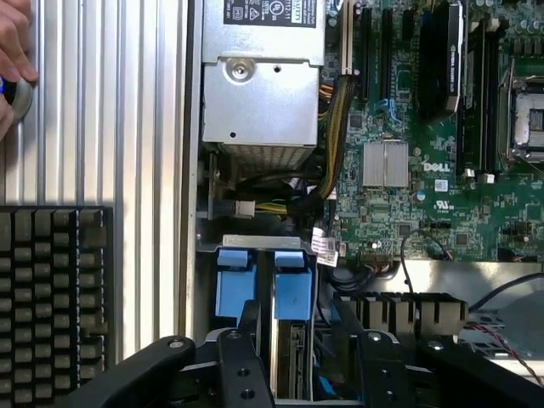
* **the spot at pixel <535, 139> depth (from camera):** 33.3 centimeters
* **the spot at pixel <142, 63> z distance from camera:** 35.1 centimeters
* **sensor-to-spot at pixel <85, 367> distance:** 31.4 centimeters
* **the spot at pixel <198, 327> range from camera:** 18.9 centimeters
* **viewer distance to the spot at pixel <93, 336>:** 32.2 centimeters
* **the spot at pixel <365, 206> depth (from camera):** 33.2 centimeters
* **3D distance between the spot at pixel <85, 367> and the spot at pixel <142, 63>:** 31.0 centimeters
